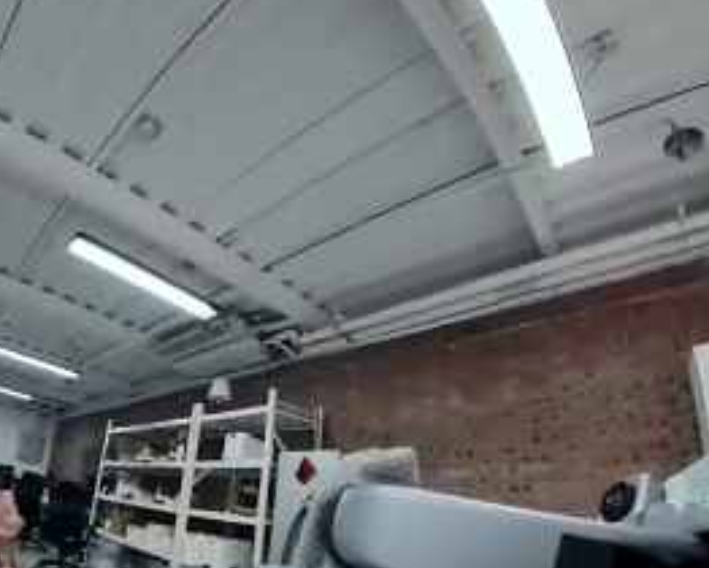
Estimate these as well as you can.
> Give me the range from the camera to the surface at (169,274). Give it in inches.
I'd estimate 129.5 inches.
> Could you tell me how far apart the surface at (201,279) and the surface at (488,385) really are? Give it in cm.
241.4 centimetres or so.
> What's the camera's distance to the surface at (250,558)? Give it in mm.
2656 millimetres or so.
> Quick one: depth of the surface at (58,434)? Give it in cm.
Depth: 492.0 centimetres.
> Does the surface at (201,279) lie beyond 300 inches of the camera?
no
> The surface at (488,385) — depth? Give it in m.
I'd estimate 2.893 metres.
